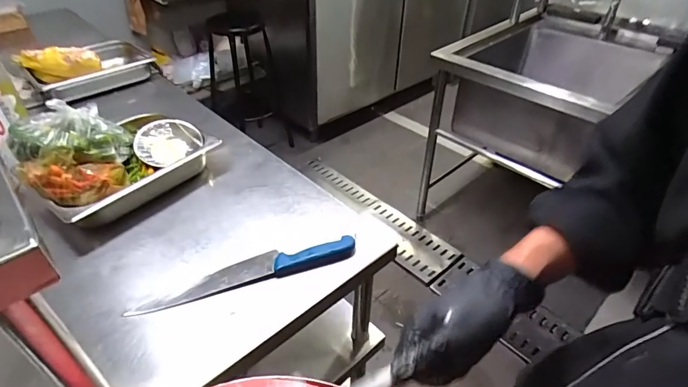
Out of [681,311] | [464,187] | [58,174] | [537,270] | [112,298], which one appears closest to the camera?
[681,311]

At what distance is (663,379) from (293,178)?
2.298 feet

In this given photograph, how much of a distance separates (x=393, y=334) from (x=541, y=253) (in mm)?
1198

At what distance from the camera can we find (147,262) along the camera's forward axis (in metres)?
0.670

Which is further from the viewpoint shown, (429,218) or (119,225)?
(429,218)

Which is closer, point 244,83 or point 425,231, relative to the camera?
point 425,231

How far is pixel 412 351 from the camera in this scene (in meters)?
0.328

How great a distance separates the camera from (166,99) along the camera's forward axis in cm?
121.0

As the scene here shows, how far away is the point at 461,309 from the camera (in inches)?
13.39

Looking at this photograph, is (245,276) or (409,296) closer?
(245,276)

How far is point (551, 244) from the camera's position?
36.3 cm

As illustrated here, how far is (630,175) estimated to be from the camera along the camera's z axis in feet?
1.158

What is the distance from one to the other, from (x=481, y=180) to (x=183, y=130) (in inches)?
67.54

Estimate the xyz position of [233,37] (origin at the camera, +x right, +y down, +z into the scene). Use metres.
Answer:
(-0.553, -0.779, 2.036)

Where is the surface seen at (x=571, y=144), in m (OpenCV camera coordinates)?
(0.690, -0.146, 1.258)

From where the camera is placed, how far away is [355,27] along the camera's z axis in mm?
2244

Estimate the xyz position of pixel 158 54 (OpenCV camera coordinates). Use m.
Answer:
(-1.075, -0.806, 2.342)

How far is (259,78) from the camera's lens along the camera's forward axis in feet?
8.282

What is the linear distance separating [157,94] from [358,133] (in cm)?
159.3

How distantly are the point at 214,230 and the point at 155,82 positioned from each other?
2.402 feet

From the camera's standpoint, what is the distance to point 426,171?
1904 millimetres

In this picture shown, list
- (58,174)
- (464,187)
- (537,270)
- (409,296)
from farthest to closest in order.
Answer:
(464,187) → (409,296) → (58,174) → (537,270)

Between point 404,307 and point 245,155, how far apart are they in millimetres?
991
